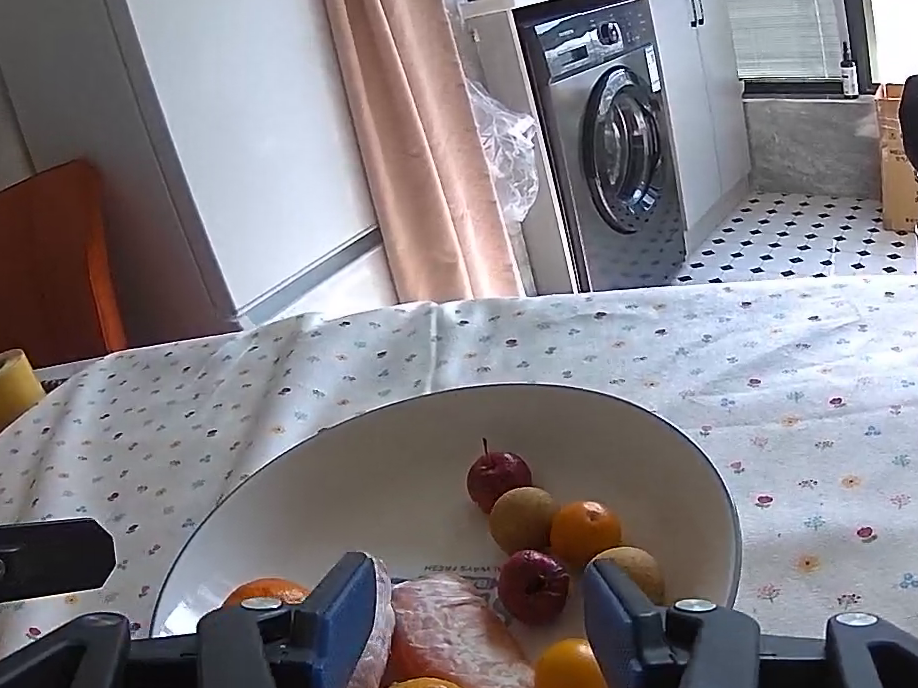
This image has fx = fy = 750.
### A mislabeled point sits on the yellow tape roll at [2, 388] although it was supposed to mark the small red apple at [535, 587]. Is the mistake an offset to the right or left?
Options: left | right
left

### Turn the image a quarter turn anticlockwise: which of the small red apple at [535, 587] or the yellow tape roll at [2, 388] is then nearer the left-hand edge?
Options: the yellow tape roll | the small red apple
the yellow tape roll

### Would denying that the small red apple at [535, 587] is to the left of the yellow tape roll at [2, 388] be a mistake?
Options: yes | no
no

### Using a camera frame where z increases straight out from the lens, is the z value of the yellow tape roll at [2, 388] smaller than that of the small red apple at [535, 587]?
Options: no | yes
no

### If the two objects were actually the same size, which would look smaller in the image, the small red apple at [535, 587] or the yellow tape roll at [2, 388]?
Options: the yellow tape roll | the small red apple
the yellow tape roll

